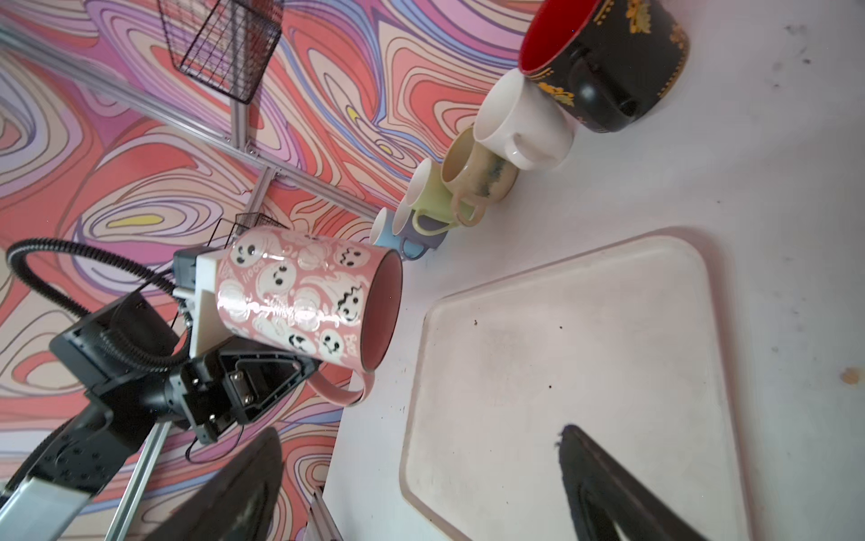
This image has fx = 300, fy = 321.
Measuring the gap starting at the gripper and ending at the black mug at pixel <602, 51>, which direction would the ruler point, from the camera's view, left or right?
right
If the white mug at pixel <521, 125> were mistakenly moved to exactly where the pink mug at pixel <307, 291> is, would it shift to the left or right?
left
One person says the pink mug at pixel <307, 291> is left of the white mug at pixel <521, 125> in the camera view; another says right. Which word did the mistaken person use: left or right?
right
If this scene were split into depth-ordered layers for compositing, would the layer for the black mug at pixel <602, 51> sit below the layer for the beige mug at pixel <479, 175>?
no
Which would a lidar pulse from the camera bounce back from sooner: the beige mug at pixel <479, 175> or the black mug at pixel <602, 51>?
the black mug
Which direction should the beige mug at pixel <479, 175> be nudged, right or left, to bring it sideways toward the handle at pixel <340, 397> in the picture?
left
